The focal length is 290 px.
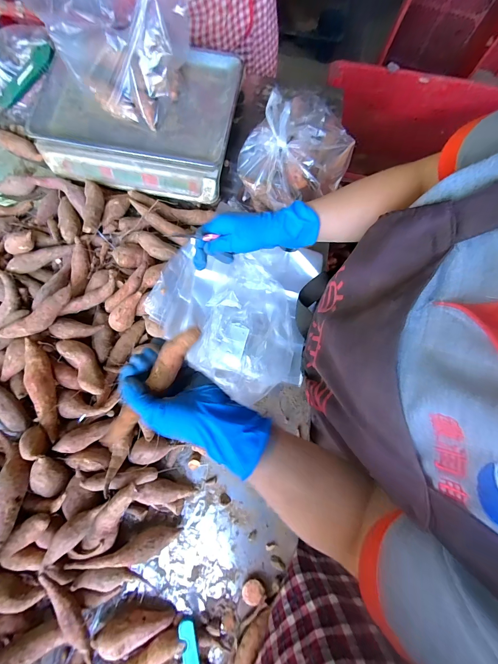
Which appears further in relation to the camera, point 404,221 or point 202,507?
point 202,507

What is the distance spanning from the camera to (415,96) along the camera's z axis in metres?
0.903

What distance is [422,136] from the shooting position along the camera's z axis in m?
1.009

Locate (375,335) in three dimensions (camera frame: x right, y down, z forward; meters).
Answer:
(0.097, 0.001, 0.231)

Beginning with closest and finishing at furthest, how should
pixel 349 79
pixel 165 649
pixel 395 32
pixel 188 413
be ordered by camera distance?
pixel 188 413, pixel 165 649, pixel 349 79, pixel 395 32

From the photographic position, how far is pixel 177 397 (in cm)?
30.8

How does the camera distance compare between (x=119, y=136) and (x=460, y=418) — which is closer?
(x=460, y=418)

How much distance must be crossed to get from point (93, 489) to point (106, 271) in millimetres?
342

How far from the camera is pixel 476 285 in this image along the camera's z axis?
0.195 m

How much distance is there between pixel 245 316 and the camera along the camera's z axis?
50.5 centimetres

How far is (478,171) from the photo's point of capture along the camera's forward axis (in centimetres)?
19.6

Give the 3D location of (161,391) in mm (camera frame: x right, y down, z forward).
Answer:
(-96, 63, 312)

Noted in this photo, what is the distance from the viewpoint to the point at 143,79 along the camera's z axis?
1.422ft

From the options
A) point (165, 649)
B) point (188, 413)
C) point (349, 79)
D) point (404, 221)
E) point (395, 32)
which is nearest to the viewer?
point (404, 221)

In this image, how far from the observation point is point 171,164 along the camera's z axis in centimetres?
46.1

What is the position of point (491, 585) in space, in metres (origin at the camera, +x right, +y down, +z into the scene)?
(0.122, 0.127, 0.164)

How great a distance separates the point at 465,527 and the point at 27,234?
620 millimetres

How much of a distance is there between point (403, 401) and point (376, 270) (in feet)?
0.402

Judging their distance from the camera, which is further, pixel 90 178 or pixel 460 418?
pixel 90 178

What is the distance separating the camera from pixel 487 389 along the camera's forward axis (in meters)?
0.167

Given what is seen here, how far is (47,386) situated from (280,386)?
0.370 meters

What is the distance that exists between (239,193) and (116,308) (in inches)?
12.65

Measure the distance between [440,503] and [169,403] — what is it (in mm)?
227
